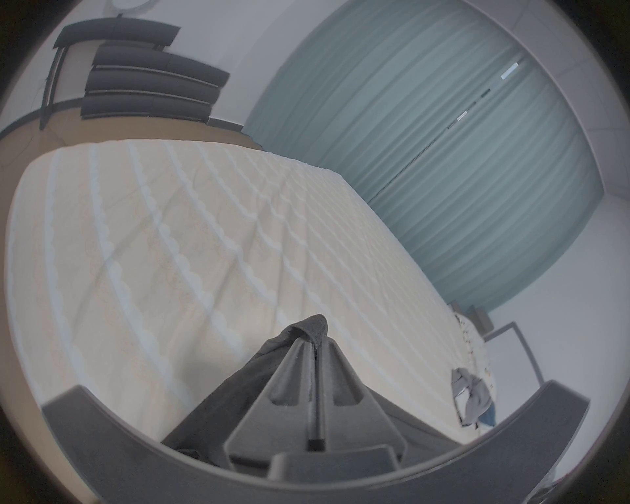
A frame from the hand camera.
Q1. Give me the range from the camera to the spot at pixel (270, 108).
A1. 1532 mm

Q2. What's the z-distance of the spot at pixel (456, 298) from the camera?
A2. 1336 mm

Q3. Quick check: how far is the spot at pixel (403, 253) from the spot at pixel (438, 338)?
A3. 543 mm

Q4. Is the spot at pixel (438, 338) in front of the spot at pixel (403, 253), as seen from the camera? Write 1 for yes and 0 for no.
A4. 1

Q5. What distance is there between the spot at pixel (348, 228) and the spot at pixel (456, 298)?
A5. 1570 mm

Q6. Could you estimate how much farther the spot at pixel (447, 165) is from the camera than the spot at pixel (350, 319)?
A6. 702 mm

